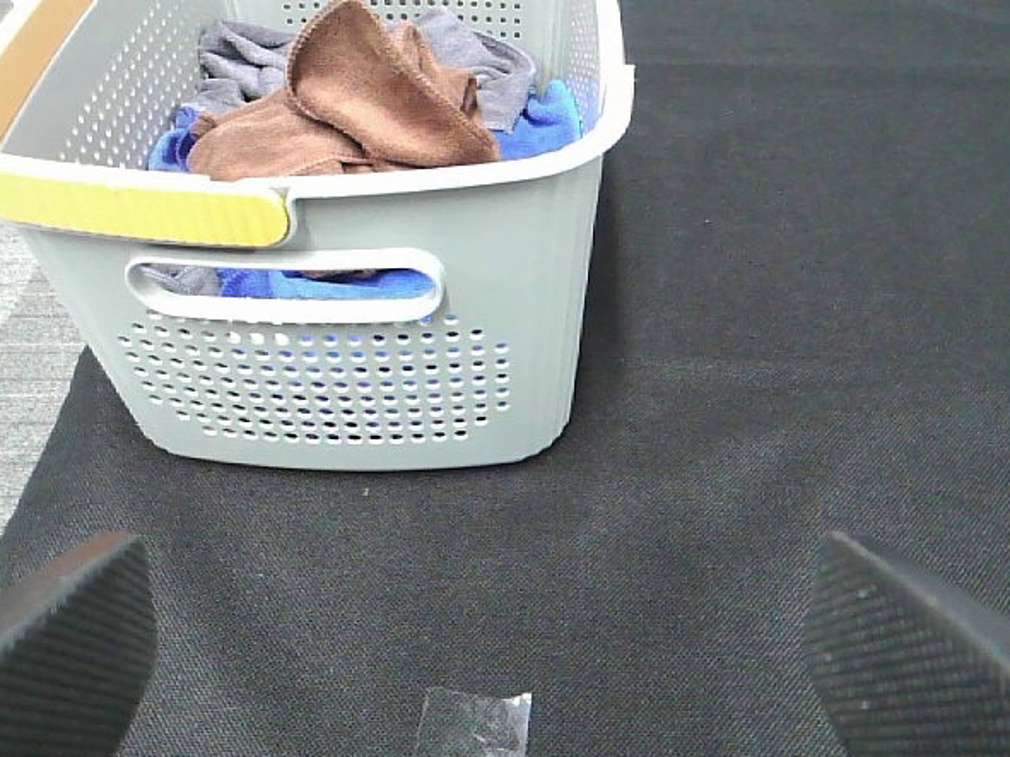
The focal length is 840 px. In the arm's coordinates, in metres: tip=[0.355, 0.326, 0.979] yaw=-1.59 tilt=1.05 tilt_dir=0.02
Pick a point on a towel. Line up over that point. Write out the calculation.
Towel: at (368, 103)
Where the gripper would land: below the image
Offset right in the image ~ -0.063 m
Offset up in the image ~ 0.331 m
Image right, in the arm's axes = (cos(yaw), sin(yaw)) = (cos(-1.59), sin(-1.59)) = (-0.019, -1.000)
Image up, in the arm's axes = (-sin(yaw), cos(yaw)) = (1.000, -0.019)
Move = offset right * image right + offset up * image up = -0.063 * (-0.019, -1.000) + 0.331 * (1.000, -0.019) = (0.332, 0.057) m
New position = tip + move = (0.355, 0.326) + (0.332, 0.057) = (0.687, 0.383) m
Length of the move = sqrt(0.332**2 + 0.057**2) = 0.337 m
Lined up before the move (within 0.02 m)? 0.337 >= 0.02, so no
